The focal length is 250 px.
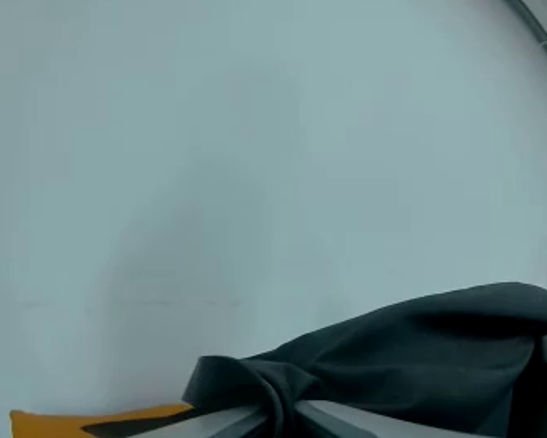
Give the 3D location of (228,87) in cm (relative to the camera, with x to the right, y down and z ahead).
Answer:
(-8.6, -25.7, 47.4)

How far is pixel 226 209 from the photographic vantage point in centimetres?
45.5

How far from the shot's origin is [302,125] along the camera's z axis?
0.51m

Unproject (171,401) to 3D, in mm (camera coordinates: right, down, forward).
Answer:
(-211, 348, 382)

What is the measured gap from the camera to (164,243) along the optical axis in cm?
42.0

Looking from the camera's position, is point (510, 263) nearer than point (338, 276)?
No

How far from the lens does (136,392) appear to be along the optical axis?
368 mm

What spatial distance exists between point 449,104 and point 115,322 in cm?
101.9

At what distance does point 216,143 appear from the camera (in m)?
0.46

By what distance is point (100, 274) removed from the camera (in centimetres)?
38.3

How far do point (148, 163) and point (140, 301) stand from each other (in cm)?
24.5

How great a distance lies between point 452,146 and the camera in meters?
0.64

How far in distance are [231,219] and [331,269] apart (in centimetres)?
23.0

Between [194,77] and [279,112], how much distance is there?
17.5 centimetres

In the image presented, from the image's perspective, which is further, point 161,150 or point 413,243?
point 413,243

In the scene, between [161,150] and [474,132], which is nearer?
[161,150]

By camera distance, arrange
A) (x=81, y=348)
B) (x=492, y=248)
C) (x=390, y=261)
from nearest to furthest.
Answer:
(x=81, y=348)
(x=390, y=261)
(x=492, y=248)

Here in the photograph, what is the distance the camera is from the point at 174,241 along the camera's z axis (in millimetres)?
425

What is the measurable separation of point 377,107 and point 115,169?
0.57 meters

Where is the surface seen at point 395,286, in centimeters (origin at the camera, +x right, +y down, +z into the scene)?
(30.0, 15.4, 54.8)

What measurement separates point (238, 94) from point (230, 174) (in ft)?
0.53

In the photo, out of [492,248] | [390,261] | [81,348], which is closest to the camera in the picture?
[81,348]

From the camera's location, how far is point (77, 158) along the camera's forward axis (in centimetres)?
39.1
